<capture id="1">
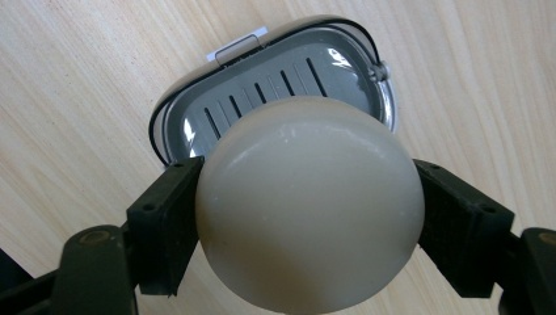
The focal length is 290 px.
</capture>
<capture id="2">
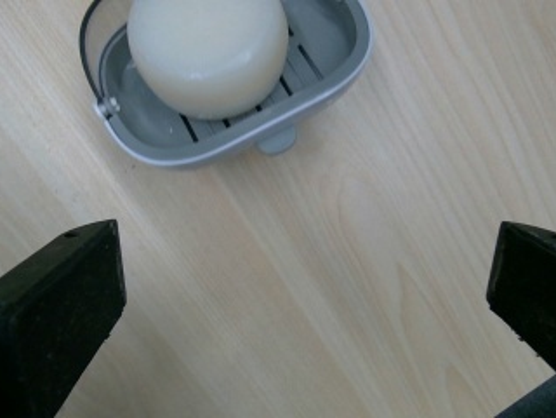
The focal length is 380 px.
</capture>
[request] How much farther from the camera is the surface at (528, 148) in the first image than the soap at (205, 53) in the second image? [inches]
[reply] 2.7 in
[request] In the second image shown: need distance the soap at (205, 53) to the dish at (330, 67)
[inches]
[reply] 2.6 in
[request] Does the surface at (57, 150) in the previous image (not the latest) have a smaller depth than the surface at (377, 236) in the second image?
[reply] yes
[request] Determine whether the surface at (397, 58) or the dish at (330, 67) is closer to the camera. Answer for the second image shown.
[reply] the dish at (330, 67)
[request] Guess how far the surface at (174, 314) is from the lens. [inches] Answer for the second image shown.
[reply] 9.1 in
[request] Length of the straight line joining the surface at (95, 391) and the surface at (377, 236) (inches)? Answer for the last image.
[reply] 7.9 in
